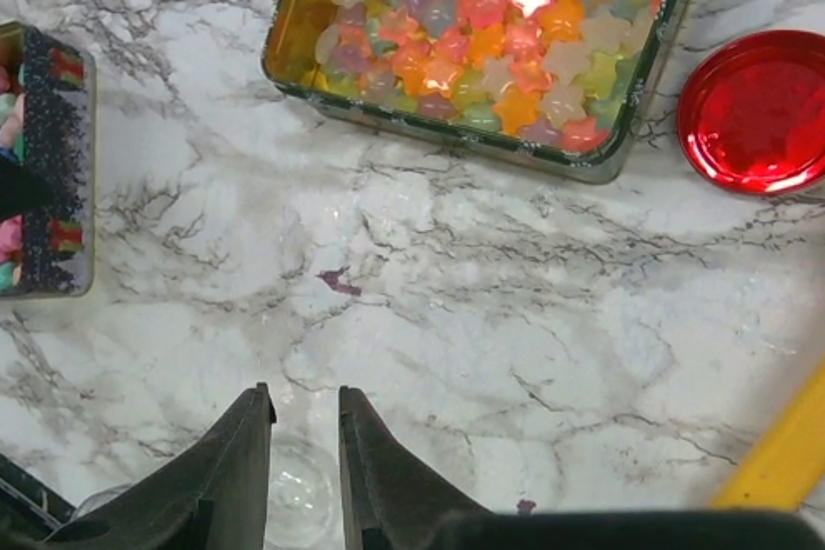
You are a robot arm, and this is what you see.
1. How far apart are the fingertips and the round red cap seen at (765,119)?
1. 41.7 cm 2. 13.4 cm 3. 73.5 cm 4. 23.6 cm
4. 23.6 cm
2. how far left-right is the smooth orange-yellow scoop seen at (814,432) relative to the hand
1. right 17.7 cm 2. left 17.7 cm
1. right 17.7 cm
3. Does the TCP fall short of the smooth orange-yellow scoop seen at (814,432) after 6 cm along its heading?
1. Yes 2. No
2. No
